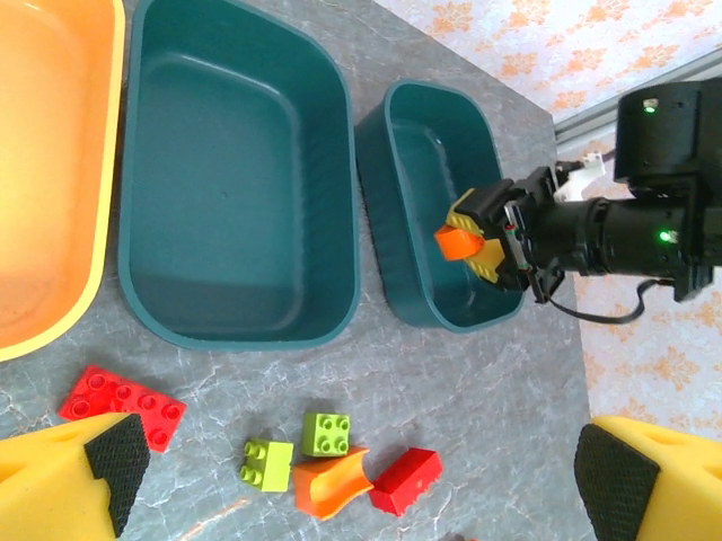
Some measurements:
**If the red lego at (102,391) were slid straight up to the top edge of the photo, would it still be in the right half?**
No.

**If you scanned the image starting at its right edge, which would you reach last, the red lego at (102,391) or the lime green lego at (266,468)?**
The red lego.

